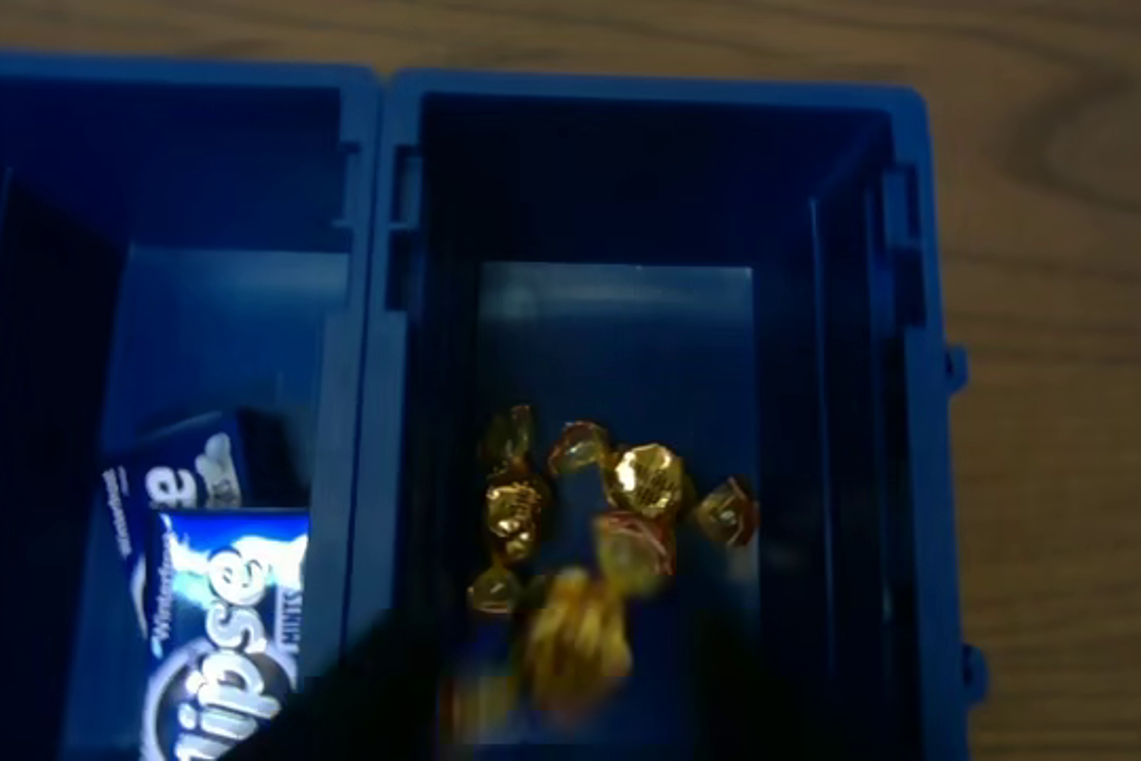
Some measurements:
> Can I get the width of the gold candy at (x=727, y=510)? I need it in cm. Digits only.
1.5
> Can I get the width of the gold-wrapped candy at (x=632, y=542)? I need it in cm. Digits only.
1.9
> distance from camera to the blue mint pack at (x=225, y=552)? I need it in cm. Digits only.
13.8
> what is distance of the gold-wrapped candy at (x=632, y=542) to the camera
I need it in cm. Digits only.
17.4
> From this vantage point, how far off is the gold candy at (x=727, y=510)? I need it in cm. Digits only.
18.7
